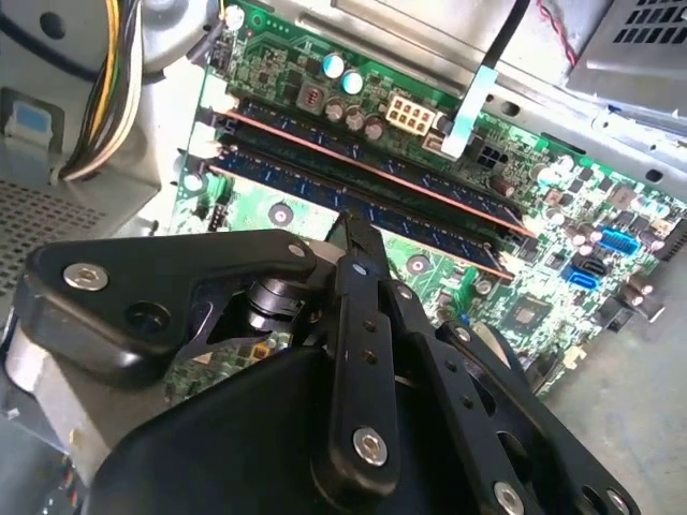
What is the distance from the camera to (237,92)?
0.18m

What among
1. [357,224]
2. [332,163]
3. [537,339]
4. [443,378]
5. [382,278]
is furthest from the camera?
[537,339]

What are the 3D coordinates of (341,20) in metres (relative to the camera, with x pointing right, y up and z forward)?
(0.000, 0.099, 0.178)

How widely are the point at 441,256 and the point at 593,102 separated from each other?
95 mm

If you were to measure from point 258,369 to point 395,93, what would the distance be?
141 millimetres

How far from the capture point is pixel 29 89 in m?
0.19

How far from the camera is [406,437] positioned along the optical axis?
7.5 centimetres

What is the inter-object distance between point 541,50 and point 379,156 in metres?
0.09

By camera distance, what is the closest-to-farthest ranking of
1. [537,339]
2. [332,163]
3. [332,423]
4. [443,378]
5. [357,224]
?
[332,423] < [443,378] < [357,224] < [332,163] < [537,339]

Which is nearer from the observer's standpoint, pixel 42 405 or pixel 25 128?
pixel 42 405

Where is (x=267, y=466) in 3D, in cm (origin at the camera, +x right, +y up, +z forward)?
(-1.1, -3.0, 6.0)

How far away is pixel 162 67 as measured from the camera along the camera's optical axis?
183 mm

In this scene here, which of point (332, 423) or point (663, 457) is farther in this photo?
point (663, 457)

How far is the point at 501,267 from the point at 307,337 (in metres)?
0.12

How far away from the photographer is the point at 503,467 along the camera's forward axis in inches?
2.72

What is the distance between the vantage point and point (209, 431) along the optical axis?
0.06 m

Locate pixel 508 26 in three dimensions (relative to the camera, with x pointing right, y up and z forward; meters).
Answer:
(0.066, 0.091, 0.166)

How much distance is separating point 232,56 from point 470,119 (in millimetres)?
101

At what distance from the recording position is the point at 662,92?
0.451 ft

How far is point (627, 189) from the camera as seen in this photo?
20.2cm

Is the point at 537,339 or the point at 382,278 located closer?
the point at 382,278

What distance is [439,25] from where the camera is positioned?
18.5cm

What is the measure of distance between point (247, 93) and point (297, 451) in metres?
0.16
